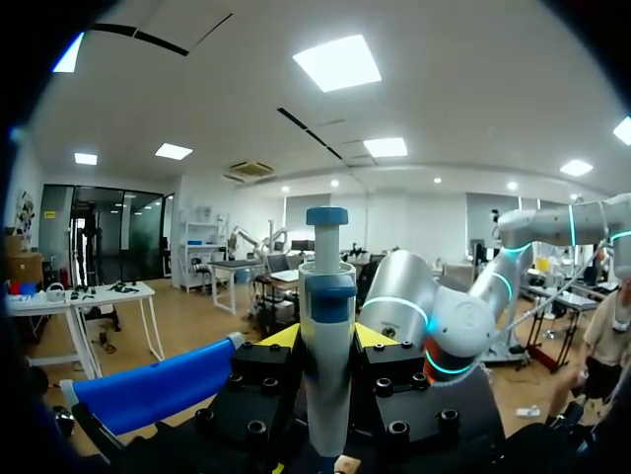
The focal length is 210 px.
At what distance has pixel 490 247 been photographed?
4001mm

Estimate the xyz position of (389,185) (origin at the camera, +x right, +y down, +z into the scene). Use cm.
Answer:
(153.4, -148.0, 470.0)

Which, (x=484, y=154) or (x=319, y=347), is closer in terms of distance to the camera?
(x=319, y=347)

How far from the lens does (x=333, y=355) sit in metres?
0.114

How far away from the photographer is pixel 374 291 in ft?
0.970

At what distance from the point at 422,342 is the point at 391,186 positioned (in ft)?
16.439

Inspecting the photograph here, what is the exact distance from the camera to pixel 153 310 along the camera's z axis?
1.200 metres

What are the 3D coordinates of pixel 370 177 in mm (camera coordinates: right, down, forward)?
(947, -1486, 4225)

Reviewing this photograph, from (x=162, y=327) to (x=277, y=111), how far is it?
9.971 feet

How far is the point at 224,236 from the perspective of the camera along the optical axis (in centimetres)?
472.1

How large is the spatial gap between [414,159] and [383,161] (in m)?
0.587

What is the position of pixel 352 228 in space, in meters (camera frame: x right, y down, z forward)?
(0.709, -0.489, 5.516)

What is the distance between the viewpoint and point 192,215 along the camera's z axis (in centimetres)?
408.0

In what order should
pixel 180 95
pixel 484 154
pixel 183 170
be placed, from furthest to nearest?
1. pixel 183 170
2. pixel 484 154
3. pixel 180 95

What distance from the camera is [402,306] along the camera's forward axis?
25.2 centimetres

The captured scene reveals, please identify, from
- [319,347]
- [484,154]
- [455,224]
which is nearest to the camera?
[319,347]

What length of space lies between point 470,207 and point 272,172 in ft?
15.727

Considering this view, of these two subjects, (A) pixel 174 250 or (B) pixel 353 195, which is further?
(B) pixel 353 195

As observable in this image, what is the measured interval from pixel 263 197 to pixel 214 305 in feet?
12.329

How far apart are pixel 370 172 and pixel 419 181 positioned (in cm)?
120.3

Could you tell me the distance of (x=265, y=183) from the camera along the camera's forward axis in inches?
186.91

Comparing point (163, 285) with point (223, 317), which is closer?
point (223, 317)

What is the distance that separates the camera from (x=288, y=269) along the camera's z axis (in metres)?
2.522
